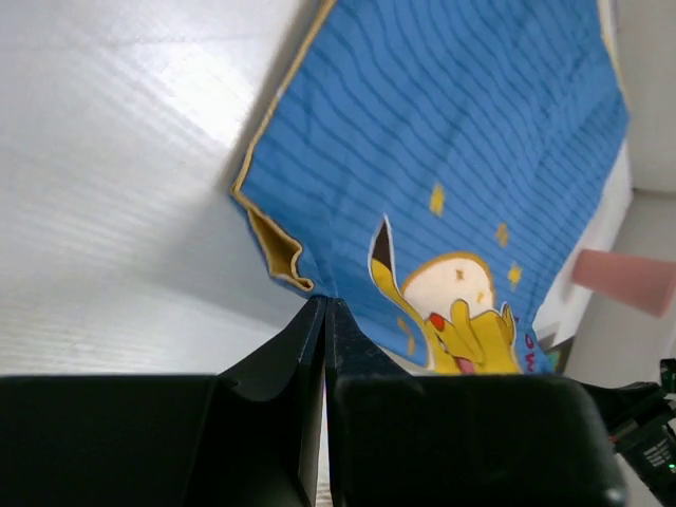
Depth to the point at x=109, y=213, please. 15.3 centimetres.
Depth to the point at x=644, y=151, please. 72.8 centimetres.
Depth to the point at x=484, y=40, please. 28.0 centimetres.
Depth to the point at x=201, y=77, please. 16.2 centimetres.
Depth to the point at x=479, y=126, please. 30.1 centimetres.
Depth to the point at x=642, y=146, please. 71.4 centimetres.
